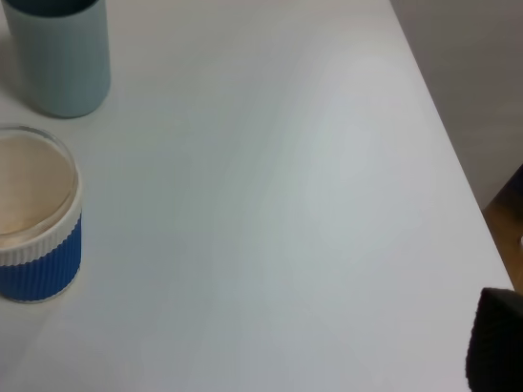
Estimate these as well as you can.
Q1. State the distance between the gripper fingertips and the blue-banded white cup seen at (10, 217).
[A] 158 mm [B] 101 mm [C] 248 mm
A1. C

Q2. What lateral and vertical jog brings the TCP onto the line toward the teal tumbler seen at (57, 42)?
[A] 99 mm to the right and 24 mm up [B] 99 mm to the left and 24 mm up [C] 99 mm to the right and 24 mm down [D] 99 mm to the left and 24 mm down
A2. B

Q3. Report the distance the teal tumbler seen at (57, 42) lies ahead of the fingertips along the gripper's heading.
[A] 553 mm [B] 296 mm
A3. B

